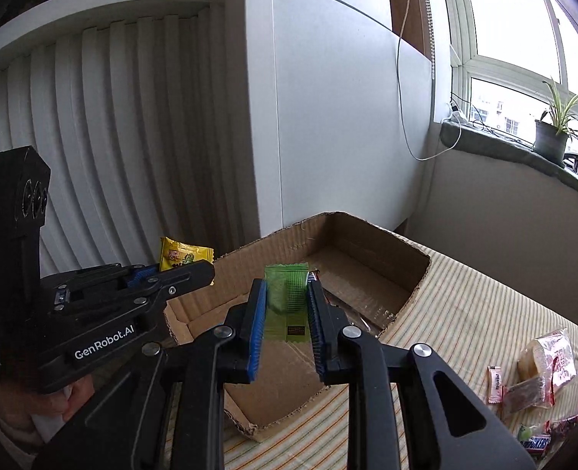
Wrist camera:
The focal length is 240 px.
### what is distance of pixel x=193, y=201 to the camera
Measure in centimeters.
The camera is 34.4 cm from pixel x=193, y=201.

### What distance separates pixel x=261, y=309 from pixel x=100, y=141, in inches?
About 12.0 in.

